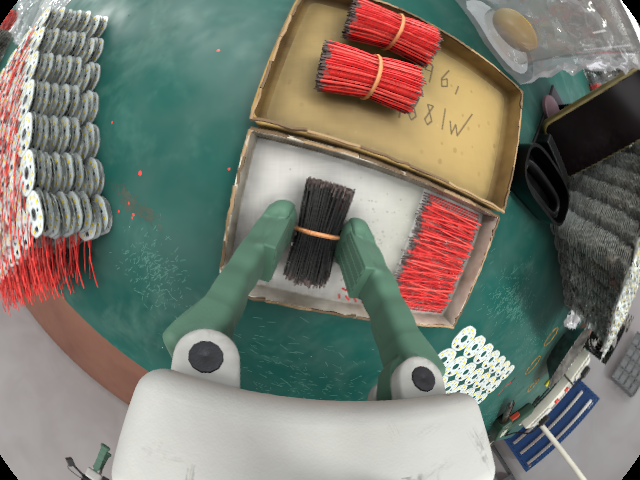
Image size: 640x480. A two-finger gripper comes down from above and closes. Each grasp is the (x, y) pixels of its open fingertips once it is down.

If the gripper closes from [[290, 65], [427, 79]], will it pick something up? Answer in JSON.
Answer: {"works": true}

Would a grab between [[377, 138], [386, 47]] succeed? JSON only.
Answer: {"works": true}

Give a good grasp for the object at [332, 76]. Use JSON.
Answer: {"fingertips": [[330, 37], [398, 139]]}

